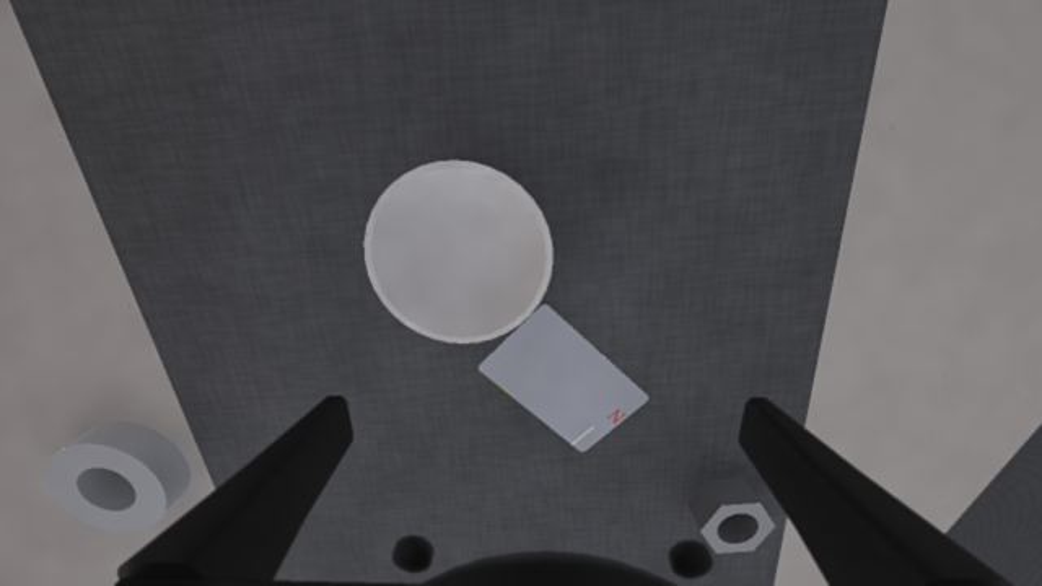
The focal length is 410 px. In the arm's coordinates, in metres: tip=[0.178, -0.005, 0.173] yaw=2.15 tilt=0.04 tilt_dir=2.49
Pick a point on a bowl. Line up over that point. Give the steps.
Bowl: pixel (458, 251)
Spot straight below the gripper: (532, 305)
Offset right in the picture: about -0.036 m
Offset up in the picture: about 0.020 m
Picture right, in the arm's axes = (cos(yaw), sin(yaw)) = (cos(2.15), sin(2.15)) = (-0.547, 0.837)
Picture up, in the arm's axes = (-sin(yaw), cos(yaw)) = (-0.837, -0.547)
Move = offset right * picture right + offset up * picture up = -0.036 * (-0.547, 0.837) + 0.020 * (-0.837, -0.547) = (0.003, -0.041) m
Target = tip + move = (0.178, -0.005) + (0.003, -0.041) = (0.181, -0.046) m
Distance to move = sqrt(0.003^2 + (-0.041)^2) = 0.041 m
Lined up before the move (within 0.02 m)? 0.041 >= 0.02, so no
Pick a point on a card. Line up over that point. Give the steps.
Card: pixel (562, 380)
Spot straight below the gripper: (532, 305)
Offset right in the picture: about 0.017 m
Offset up in the picture: about -0.056 m
Picture right, in the arm's axes = (cos(yaw), sin(yaw)) = (cos(2.15), sin(2.15)) = (-0.547, 0.837)
Picture up, in the arm's axes = (-sin(yaw), cos(yaw)) = (-0.837, -0.547)
Move = offset right * picture right + offset up * picture up = 0.017 * (-0.547, 0.837) + (-0.056) * (-0.837, -0.547) = (0.038, 0.045) m
Target = tip + move = (0.178, -0.005) + (0.038, 0.045) = (0.216, 0.040) m
Distance to move = sqrt(0.038^2 + 0.045^2) = 0.059 m
Lined up before the move (within 0.02 m)? 0.059 >= 0.02, so no
